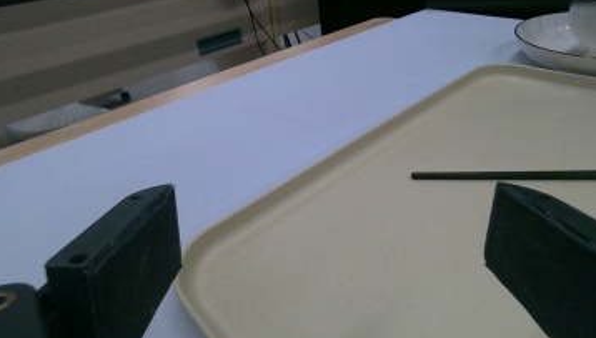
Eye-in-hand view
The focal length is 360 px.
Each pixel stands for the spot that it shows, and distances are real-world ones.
Point (x=4, y=72) and point (x=335, y=313) are 131.2 cm apart.
Looking at point (x=52, y=277) and point (x=262, y=97), the one further back is point (x=262, y=97).
Of point (x=428, y=89) and point (x=4, y=72), the one nearer the lens is point (x=428, y=89).
Point (x=335, y=313) sits 16.9 cm from the camera.
Between point (x=476, y=45) and point (x=34, y=64), the greater distance from the camera belongs to point (x=34, y=64).
The actual distance between point (x=262, y=97) and point (x=52, y=277) is close to 34.6 cm.
